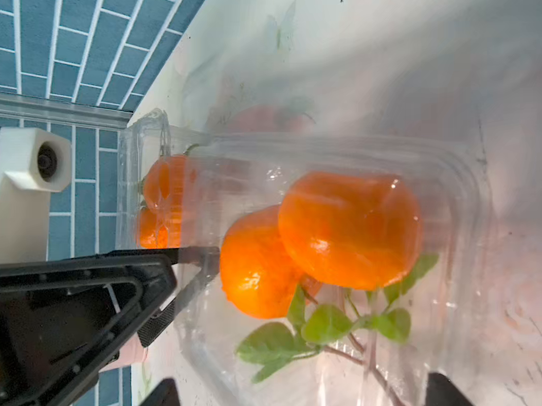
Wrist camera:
Would the hand remain short of the orange at (260, 272) following a 5.6 inches forward move along its axis?
A. Yes B. No
Answer:
B.
Is the gripper pointing at the orange at (260, 272) tightly enough, meaning within 0.57 inches?
A. No B. Yes
Answer:
A.
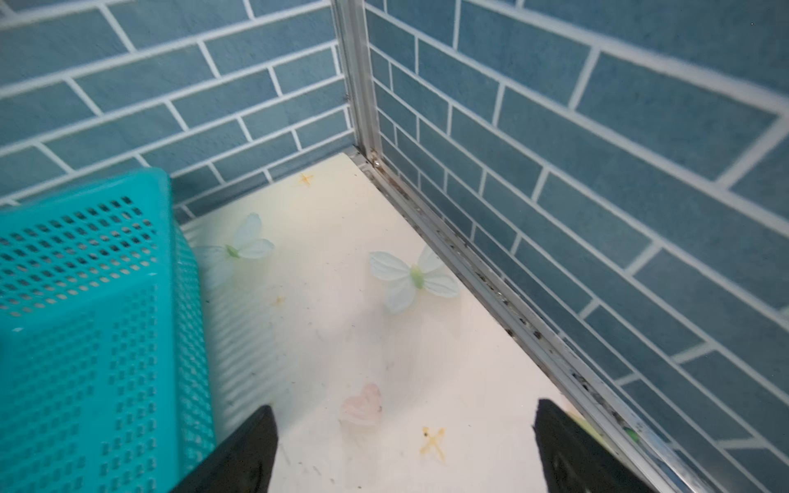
Would the hand remain short of the teal basket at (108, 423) following a 2 inches forward move along its axis?
A. Yes B. No
Answer:
A.
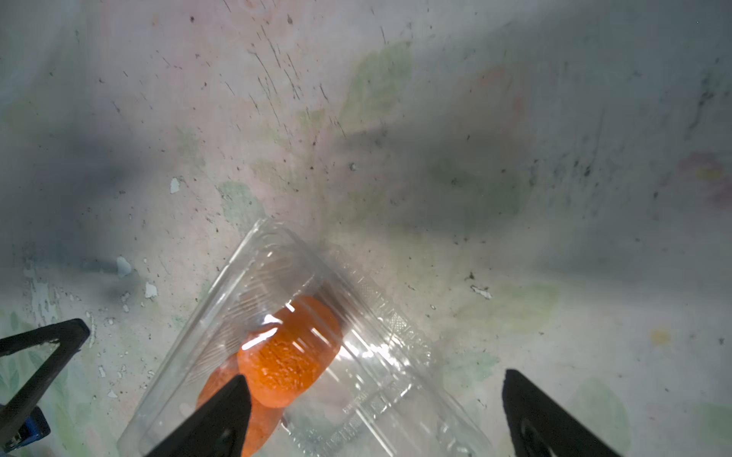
Would the hand remain short of the orange at (283, 364) following a 2 inches forward move along its axis?
A. Yes B. No
Answer:
B.
